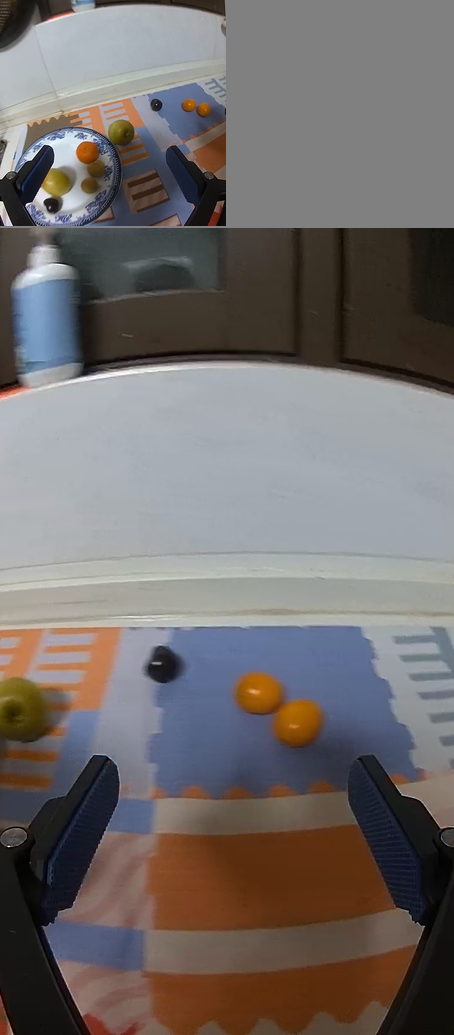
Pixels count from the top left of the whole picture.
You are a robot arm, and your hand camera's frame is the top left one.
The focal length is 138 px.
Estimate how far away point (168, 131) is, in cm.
26.7
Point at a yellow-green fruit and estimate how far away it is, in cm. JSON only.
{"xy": [57, 182], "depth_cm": 17.2}
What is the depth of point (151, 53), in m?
0.36
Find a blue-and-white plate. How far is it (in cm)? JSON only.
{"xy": [109, 156], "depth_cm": 23.1}
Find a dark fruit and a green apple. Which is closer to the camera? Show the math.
Dark fruit: at (156, 104), depth ~ 31.1 cm
Green apple: at (122, 132), depth ~ 23.8 cm
Depths: 23.8 < 31.1
Closer to the camera: green apple
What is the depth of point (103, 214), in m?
0.16
